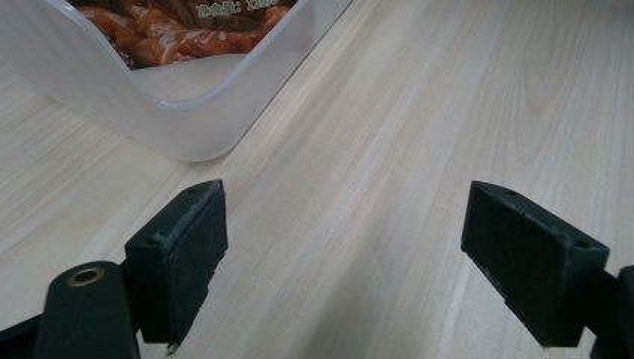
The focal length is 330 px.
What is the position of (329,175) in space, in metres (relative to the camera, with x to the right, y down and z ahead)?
(0.006, -0.002, 0.168)

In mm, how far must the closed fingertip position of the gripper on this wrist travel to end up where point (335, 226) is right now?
44

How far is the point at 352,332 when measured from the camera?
13.2cm

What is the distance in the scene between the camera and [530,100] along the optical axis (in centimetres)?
20.2

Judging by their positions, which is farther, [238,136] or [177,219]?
[238,136]

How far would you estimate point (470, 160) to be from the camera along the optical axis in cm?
17.7

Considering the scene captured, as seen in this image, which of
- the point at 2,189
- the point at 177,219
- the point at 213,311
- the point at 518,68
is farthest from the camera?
the point at 518,68

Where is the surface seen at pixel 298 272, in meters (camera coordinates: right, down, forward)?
(-0.008, 0.041, 0.143)

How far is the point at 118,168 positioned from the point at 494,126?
8.21 inches

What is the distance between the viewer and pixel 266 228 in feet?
0.501

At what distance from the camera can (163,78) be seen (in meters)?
0.195

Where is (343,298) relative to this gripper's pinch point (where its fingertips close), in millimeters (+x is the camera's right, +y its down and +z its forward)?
(2, 43, 25)

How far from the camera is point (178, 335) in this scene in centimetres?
6.4

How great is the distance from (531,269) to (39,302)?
173mm

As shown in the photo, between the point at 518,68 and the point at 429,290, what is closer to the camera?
the point at 429,290

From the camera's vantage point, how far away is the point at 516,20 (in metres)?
0.246

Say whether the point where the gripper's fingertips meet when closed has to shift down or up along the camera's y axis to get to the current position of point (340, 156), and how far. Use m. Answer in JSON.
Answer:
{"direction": "up", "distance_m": 0.020}

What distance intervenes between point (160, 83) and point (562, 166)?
0.236 m

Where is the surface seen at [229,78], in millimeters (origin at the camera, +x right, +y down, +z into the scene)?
(-34, -40, 127)

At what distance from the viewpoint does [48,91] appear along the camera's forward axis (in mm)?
173

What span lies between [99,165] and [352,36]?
17.5 cm

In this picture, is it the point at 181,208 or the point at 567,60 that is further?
the point at 567,60

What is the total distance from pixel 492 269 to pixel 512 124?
148mm

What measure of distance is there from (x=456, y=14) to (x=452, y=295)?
211 mm

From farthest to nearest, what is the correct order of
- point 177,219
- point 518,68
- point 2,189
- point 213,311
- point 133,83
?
point 518,68
point 2,189
point 213,311
point 133,83
point 177,219

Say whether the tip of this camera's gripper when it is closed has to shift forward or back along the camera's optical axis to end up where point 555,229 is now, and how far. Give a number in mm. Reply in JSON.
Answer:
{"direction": "back", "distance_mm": 55}

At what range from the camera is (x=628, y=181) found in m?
0.175
